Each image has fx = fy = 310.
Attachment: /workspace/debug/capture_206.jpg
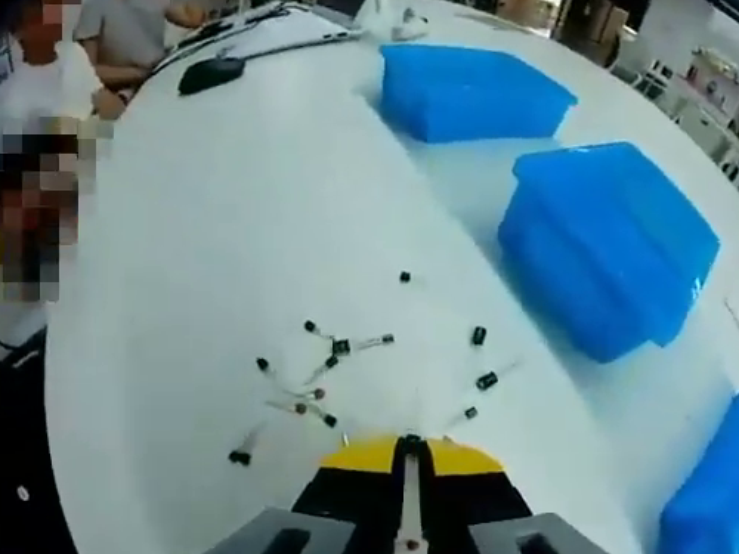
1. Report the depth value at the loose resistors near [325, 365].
Roughly 13.9 cm from the viewpoint.
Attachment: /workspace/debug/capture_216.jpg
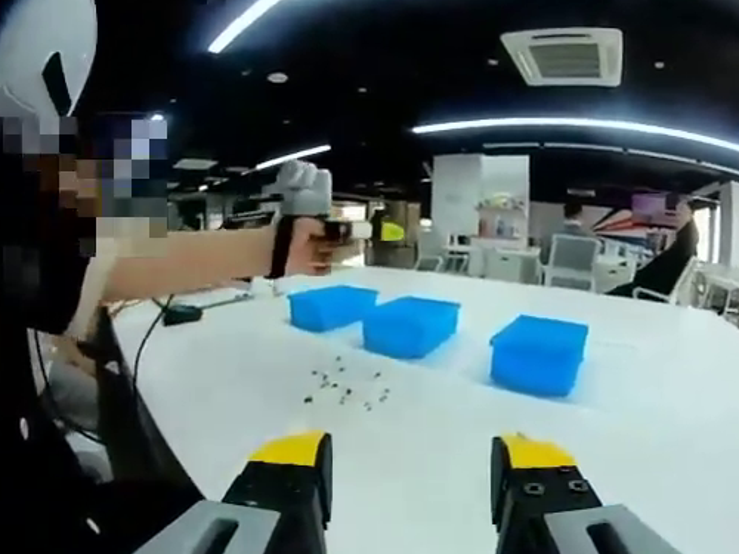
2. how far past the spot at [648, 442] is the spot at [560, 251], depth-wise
Something like 212.5 cm.
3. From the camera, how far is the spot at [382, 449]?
Somewhere near 24.5 cm.
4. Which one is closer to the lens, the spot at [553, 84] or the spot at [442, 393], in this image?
The spot at [442, 393], by the look of it.
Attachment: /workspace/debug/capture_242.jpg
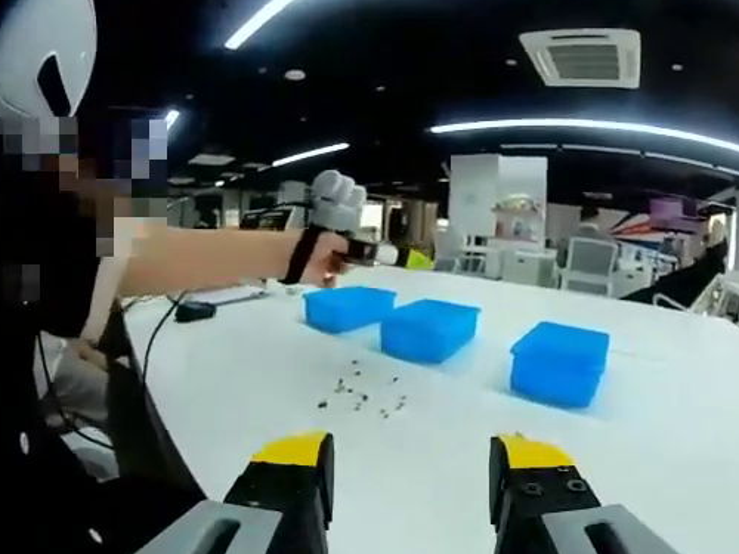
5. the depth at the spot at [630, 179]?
338.1 cm, roughly.
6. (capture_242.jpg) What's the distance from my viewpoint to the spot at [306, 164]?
Maybe 486.7 cm.
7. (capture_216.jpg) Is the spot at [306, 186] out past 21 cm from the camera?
yes
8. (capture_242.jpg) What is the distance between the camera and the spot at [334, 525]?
Looks like 16.2 cm.
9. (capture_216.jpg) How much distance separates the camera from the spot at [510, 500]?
Roughly 6.1 cm.
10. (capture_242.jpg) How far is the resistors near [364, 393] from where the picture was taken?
I'd say 34.8 cm.
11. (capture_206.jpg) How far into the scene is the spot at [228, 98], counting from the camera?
I'd estimate 29.8 cm.
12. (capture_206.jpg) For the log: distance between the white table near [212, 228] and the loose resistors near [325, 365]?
About 12.1 cm.
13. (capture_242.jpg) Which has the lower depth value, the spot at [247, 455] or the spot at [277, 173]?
The spot at [247, 455] is closest.
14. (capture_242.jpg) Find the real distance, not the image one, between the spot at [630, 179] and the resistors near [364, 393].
Just about 526.4 cm.
